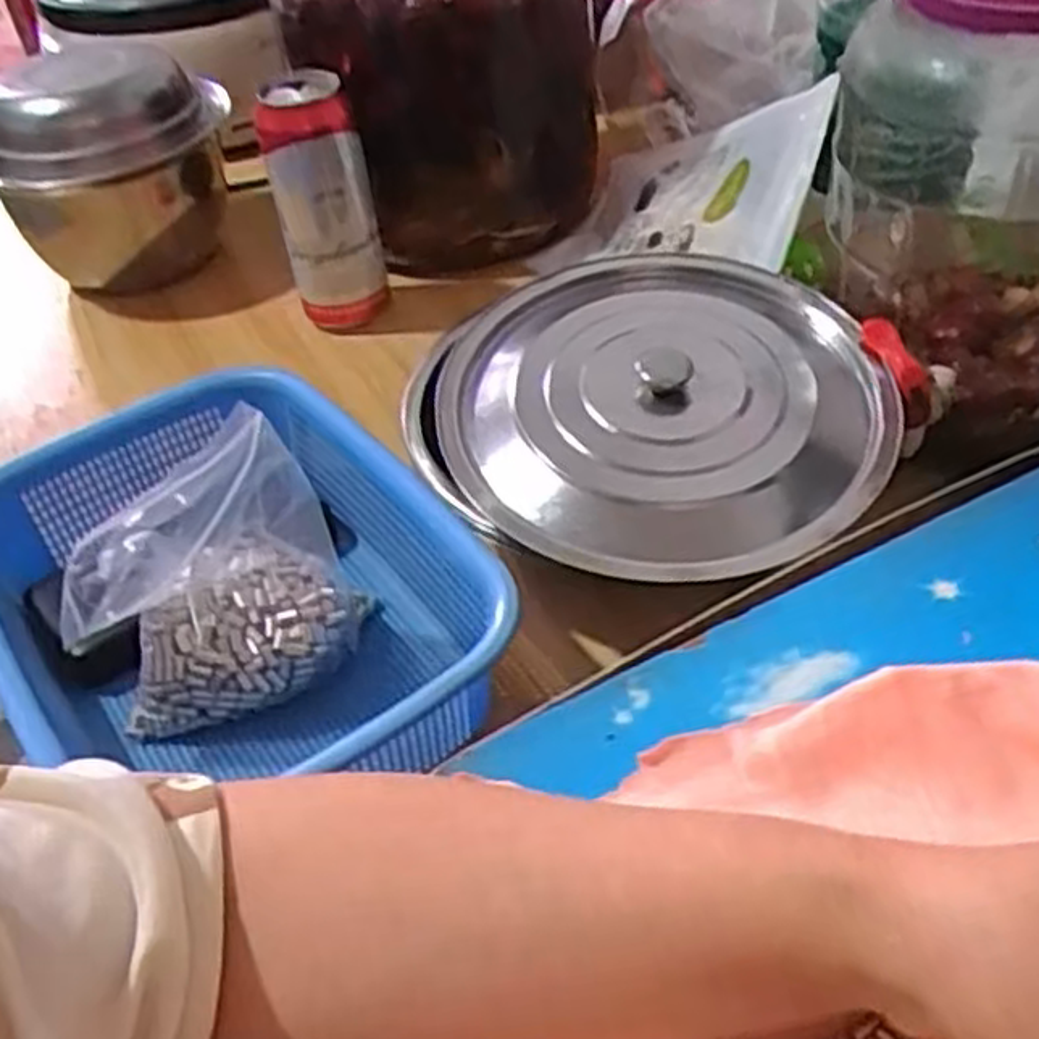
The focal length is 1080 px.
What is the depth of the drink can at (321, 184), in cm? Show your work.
Endpoints: (292, 70), (359, 328)
Physical span: about 18.0 cm
Span in pixels = sqrt((359 - 292)^2 + (328 - 70)^2) = 267 px
Depth = focal length * physical span / span in pixels = 1080 * 18.0 / 267 = 72.8 cm
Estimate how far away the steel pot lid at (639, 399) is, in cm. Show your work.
Endpoints: (433, 419), (902, 419)
Physical span: about 23.5 cm
Span in pixels = 902 - 433 = 469 px
Depth = focal length * physical span / span in pixels = 1080 * 23.5 / 469 = 54.1 cm
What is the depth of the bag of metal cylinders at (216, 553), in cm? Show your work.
Endpoints: (66, 651), (304, 470)
Physical span: about 13.5 cm
Span in pixels = sqrt((304 - 66)^2 + (651 - 470)^2) = 299 px
Depth = focal length * physical span / span in pixels = 1080 * 13.5 / 299 = 48.8 cm
